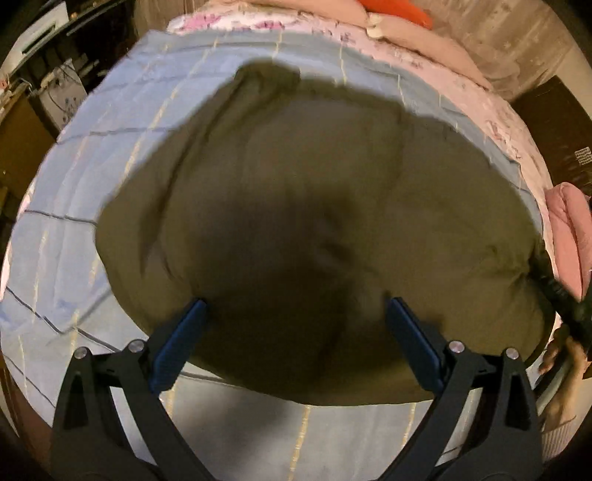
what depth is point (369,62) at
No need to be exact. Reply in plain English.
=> Depth: 0.42 m.
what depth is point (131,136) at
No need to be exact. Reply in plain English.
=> Depth: 0.26 m.
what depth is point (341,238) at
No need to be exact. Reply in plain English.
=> Depth: 0.13 m.
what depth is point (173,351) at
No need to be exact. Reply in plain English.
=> Depth: 0.07 m.
